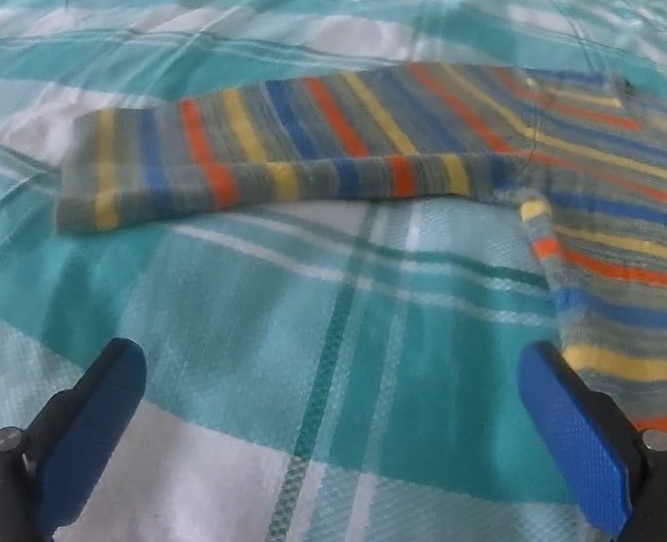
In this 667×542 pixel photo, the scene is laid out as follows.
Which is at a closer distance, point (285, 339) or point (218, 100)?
point (285, 339)

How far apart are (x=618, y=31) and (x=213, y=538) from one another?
0.632 meters

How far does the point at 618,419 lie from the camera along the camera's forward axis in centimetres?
7.4

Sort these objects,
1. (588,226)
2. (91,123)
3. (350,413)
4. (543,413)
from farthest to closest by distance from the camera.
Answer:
(91,123) → (588,226) → (350,413) → (543,413)

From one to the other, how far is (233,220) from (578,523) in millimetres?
183

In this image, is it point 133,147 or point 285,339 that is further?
point 133,147

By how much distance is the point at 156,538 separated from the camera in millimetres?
107

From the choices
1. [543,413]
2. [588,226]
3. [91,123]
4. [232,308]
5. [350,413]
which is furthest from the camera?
[91,123]

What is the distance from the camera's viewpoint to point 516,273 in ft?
0.602

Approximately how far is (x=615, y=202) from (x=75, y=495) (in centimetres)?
26.6

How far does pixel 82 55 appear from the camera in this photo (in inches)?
11.58

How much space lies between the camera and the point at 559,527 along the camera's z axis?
0.116 metres

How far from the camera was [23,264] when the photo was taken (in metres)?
0.162

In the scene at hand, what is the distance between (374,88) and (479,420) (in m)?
0.210

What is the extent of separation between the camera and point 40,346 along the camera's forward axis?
140 mm

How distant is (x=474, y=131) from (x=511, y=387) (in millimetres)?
163

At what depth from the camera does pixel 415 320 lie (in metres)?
0.168

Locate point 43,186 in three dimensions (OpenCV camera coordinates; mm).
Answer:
(-151, -40, 194)

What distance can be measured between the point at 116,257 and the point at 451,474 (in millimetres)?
151

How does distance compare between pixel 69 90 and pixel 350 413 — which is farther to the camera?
pixel 69 90

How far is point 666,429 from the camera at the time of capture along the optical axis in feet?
0.420

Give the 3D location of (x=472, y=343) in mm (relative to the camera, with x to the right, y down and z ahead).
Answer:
(52, 28, 161)

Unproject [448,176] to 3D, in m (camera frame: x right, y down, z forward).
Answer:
(0.057, -0.046, 0.213)
